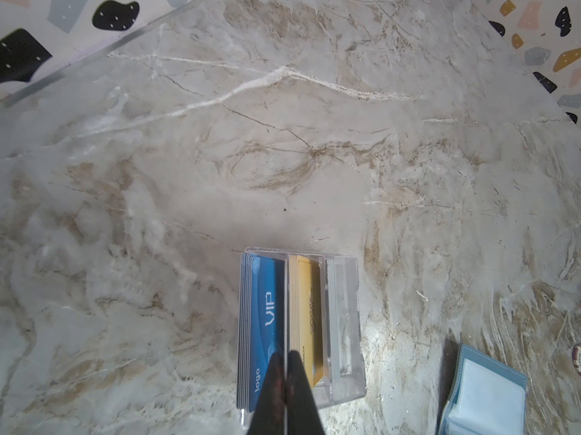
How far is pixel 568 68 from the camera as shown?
50.0 centimetres

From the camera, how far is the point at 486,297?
309mm

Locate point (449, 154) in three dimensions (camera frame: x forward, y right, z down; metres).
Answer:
(0.349, 0.219, -0.080)

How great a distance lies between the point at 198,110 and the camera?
0.246 m

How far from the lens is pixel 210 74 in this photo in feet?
0.854

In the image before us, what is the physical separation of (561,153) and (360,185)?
41.9 cm

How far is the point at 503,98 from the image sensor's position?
0.423 metres

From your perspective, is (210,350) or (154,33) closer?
(210,350)

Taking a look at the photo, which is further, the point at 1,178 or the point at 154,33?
the point at 154,33

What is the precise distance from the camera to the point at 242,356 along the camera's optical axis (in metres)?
0.142

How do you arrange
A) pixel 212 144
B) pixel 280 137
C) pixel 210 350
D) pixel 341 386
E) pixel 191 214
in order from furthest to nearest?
pixel 280 137, pixel 212 144, pixel 191 214, pixel 210 350, pixel 341 386

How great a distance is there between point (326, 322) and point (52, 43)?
324 millimetres

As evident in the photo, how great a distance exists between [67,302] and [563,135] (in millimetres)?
735

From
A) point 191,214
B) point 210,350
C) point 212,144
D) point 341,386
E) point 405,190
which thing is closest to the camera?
point 341,386

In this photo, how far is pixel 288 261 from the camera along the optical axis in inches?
6.98

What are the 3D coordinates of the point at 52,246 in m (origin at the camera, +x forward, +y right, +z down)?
(0.182, -0.182, 0.021)

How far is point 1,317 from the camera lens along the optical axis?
0.163m

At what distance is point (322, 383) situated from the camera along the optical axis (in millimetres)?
179

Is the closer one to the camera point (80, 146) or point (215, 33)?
point (80, 146)

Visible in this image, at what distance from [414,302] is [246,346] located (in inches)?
8.28

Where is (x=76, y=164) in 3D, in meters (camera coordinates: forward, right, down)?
(0.201, -0.178, -0.041)

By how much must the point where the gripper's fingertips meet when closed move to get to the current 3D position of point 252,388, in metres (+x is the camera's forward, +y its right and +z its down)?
(0.050, -0.019, 0.040)

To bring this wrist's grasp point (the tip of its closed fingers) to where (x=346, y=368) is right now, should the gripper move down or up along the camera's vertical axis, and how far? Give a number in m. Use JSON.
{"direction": "down", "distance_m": 0.052}

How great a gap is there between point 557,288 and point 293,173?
40.9cm

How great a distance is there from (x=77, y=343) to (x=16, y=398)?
0.142 feet

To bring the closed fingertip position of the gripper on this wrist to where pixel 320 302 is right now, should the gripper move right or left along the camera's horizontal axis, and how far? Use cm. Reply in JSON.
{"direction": "right", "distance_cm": 2.7}

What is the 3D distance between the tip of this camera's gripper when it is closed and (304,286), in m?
0.089
